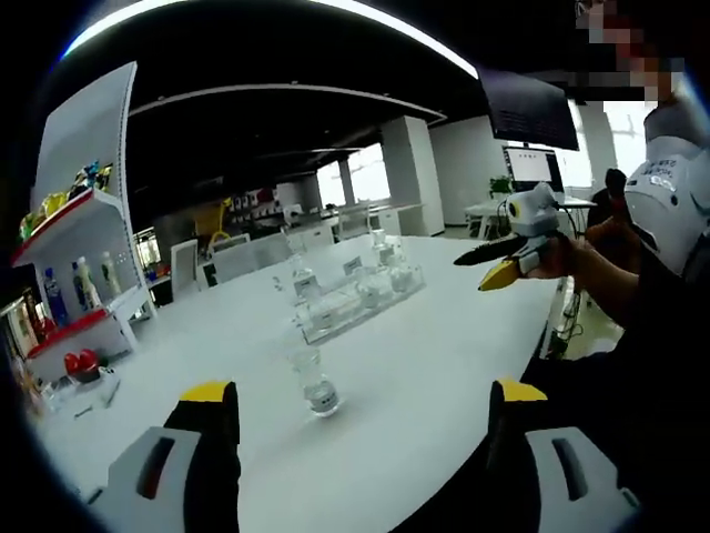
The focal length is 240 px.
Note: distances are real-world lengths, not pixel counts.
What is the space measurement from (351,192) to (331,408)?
622.9cm

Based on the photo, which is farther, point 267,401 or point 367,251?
point 367,251

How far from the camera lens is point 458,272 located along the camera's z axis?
0.65 meters

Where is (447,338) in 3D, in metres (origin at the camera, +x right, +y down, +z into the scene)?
(0.147, 0.116, 0.376)

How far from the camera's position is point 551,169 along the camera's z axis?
80.0cm

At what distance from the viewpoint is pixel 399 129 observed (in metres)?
4.11

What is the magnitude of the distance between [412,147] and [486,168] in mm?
1756

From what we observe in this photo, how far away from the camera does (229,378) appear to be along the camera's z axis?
0.35 metres

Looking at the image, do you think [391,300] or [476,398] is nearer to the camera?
[476,398]

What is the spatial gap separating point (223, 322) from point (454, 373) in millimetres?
617

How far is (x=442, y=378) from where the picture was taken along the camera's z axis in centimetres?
28.9

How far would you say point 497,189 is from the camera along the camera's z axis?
8.298ft

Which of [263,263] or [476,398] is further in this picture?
[263,263]

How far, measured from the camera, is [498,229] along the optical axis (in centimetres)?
223.0

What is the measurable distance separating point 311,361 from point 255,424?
13.9 centimetres

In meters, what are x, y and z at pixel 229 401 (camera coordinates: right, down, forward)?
(-0.058, 0.057, 0.078)

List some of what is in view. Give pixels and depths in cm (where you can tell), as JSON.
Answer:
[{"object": "lone reagent bottle", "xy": [317, 389], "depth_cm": 25.0}, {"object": "clear reagent rack", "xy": [357, 298]}, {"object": "white table", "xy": [445, 366], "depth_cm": 30.9}]

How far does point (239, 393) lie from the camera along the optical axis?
309 mm
